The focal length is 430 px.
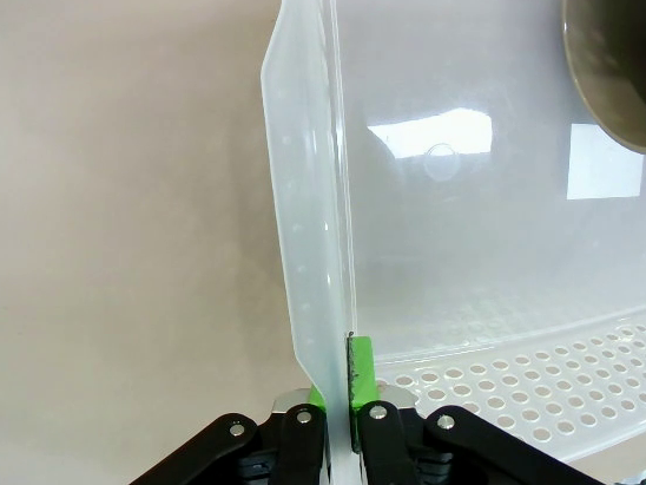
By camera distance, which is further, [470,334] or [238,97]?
[470,334]

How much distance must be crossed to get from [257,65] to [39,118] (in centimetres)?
10.1

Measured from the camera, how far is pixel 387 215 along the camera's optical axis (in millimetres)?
190

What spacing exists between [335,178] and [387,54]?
0.187ft

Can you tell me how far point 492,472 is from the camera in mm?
78

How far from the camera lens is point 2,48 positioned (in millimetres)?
141

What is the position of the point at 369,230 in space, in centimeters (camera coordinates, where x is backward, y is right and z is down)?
(-19.1, 2.1, -0.5)

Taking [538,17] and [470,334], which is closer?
[538,17]

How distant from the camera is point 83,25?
145mm

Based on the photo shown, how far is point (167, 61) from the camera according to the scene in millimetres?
157

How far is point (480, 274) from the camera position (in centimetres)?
20.5

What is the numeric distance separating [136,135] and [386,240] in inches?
4.73

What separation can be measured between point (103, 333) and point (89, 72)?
0.413ft

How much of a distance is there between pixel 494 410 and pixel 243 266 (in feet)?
0.433

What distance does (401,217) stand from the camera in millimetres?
191

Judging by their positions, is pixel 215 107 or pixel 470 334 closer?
pixel 215 107

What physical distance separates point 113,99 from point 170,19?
1.62 inches

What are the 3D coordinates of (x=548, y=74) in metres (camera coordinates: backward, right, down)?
(-0.174, 0.108, -0.080)

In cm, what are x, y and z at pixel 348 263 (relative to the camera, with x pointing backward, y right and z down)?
(-19.6, 1.2, 1.0)

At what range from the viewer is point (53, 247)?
0.176 m

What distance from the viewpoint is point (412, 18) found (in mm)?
161
